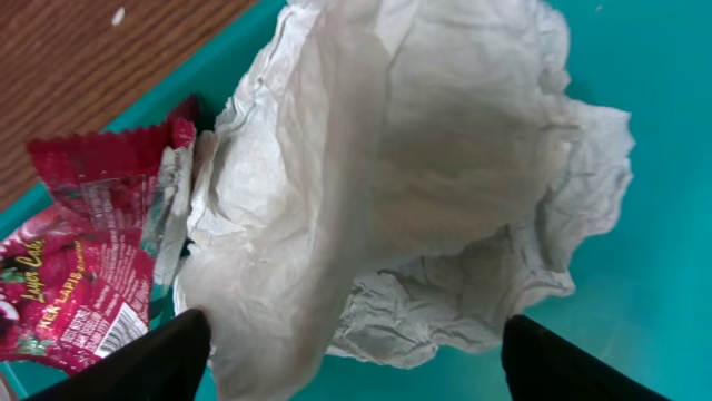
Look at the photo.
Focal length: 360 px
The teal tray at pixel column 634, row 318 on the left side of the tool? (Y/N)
N.
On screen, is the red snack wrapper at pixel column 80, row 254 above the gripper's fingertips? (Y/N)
Y.
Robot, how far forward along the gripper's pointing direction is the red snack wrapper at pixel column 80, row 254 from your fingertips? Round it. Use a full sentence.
Depth-wise, along the approach, the red snack wrapper at pixel column 80, row 254 lies in front of the fingers by 3 centimeters.
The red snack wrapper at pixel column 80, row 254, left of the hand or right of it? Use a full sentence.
To bring the tool in line with the red snack wrapper at pixel column 80, row 254, nudge it left.
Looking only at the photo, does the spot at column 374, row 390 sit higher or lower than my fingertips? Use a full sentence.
The spot at column 374, row 390 is lower in the photo.
